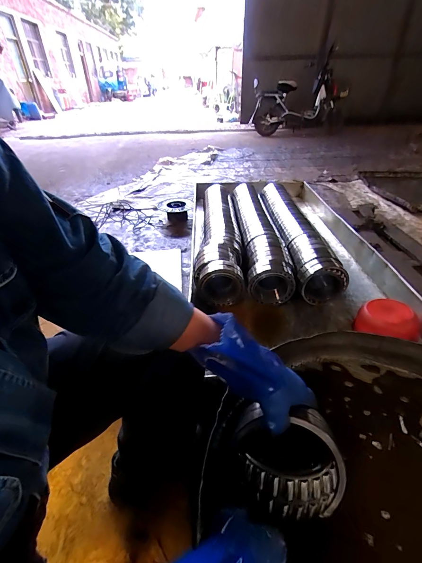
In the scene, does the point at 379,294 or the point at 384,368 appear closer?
the point at 384,368

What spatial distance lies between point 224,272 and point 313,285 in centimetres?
32.0

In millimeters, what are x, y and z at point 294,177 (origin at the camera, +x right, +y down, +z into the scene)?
(648, -805, 2231)

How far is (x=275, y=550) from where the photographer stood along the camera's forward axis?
27.9cm

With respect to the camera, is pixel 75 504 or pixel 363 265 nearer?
pixel 75 504

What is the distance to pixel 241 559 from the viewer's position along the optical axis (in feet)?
0.803

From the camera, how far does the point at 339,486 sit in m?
0.382

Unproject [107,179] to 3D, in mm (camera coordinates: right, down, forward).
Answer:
(-854, -838, 2376)

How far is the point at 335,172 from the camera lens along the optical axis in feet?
7.065

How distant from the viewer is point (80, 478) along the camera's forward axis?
2.212 feet

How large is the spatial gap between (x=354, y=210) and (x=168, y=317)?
54.75 inches

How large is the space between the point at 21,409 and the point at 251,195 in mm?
1310

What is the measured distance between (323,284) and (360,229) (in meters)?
0.487

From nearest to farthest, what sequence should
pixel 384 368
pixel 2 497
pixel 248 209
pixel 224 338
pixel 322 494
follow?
1. pixel 2 497
2. pixel 224 338
3. pixel 322 494
4. pixel 384 368
5. pixel 248 209

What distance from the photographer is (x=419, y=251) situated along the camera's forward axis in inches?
44.85

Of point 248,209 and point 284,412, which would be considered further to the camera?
point 248,209

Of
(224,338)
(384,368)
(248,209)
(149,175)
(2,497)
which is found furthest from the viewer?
(149,175)

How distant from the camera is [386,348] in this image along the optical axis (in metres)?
0.545

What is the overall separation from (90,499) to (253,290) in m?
0.681

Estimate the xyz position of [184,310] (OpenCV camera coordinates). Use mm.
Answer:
(-34, 36, 364)

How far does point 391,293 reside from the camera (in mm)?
895

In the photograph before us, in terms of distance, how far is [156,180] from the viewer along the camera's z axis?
2.294 m

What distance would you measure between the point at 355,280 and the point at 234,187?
773 millimetres
